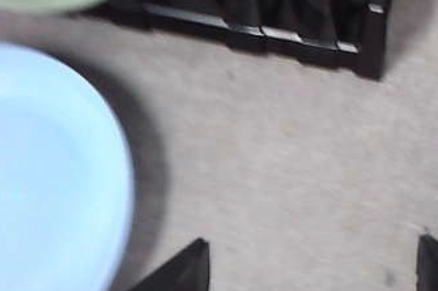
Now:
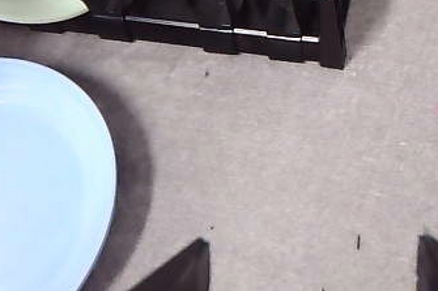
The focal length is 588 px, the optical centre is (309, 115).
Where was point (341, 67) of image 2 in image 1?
[378, 79]
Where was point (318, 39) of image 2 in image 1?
[357, 50]
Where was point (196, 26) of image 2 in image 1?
[222, 24]
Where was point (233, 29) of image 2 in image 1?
[263, 29]
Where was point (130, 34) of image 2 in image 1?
[147, 26]
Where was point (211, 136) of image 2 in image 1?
[232, 147]
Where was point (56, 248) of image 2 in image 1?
[62, 264]
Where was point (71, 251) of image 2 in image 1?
[77, 268]
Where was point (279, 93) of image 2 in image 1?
[308, 103]
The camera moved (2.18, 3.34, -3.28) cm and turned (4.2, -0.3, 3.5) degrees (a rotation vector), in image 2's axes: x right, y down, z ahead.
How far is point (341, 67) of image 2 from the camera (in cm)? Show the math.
Same point in image 1: (378, 79)
Lens distortion: small
With the camera's turn undone = (378, 79) rotated by (-4.2, 0.3, -3.5) degrees = (380, 118)
Parallax in y = 118 - 67 = 51 px
Pixels from centre = 118 - 115 = 3 px
Depth = (focal length × move down - pixels from centre × move ahead) / parallax = (588 × 3.34 - 3 × (-3.28)) / 51 = (1963.92 - (-9.84)) / 51 = 1973.76 / 51 = 38.7 cm
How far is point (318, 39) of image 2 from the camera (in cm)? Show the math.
Same point in image 1: (357, 50)
Lens distortion: small
With the camera's turn undone = (357, 50) rotated by (-4.2, 0.3, -3.5) degrees = (357, 90)
Parallax in y = 90 - 39 = 51 px
Pixels from centre = 90 - 115 = -25 px
Depth = (focal length × move down - pixels from centre × move ahead) / parallax = (588 × 3.34 - (-25) × (-3.28)) / 51 = (1963.92 - 82) / 51 = 1881.92 / 51 = 36.9 cm
